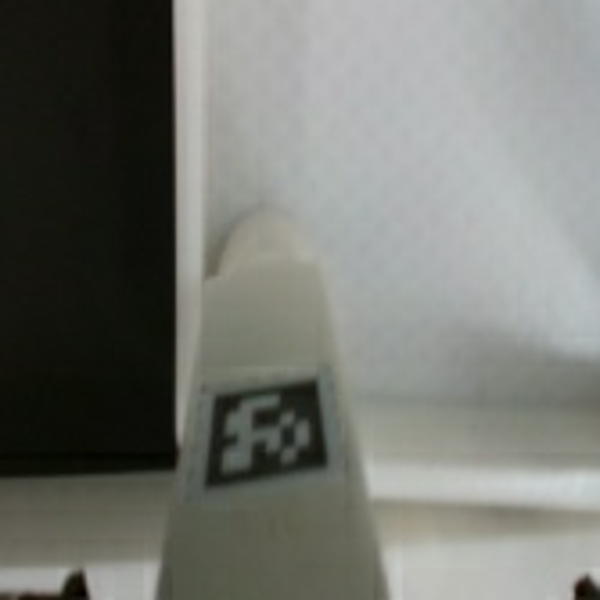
Q1. How far from the camera would you say the spot at (486, 429) is?
(a) 83.2 centimetres
(b) 20.0 centimetres
(c) 169.6 centimetres
(d) 40.8 centimetres
A1. (b)

Q2. Please tell me the depth of the spot at (95, 260) as seen from the camera.
(a) 18.0 centimetres
(b) 5.4 centimetres
(c) 32.8 centimetres
(d) 9.9 centimetres
A2. (a)

Q3. How far is the spot at (95, 260) to the spot at (486, 429)?
(a) 3.2 centimetres
(b) 6.6 centimetres
(c) 13.6 centimetres
(d) 1.6 centimetres
A3. (c)

Q4. What's the z-distance of the spot at (555, 34) from the camera?
(a) 7.5 centimetres
(b) 4.9 centimetres
(c) 11.5 centimetres
(d) 17.7 centimetres
A4. (d)

Q5. From the camera's point of view, is the spot at (418, 177) more than 9 centimetres away?
(a) Yes
(b) No
A5. (a)

Q6. Is the spot at (52, 321) less than 10 centimetres away from where the picture was taken?
(a) Yes
(b) No
A6. (b)

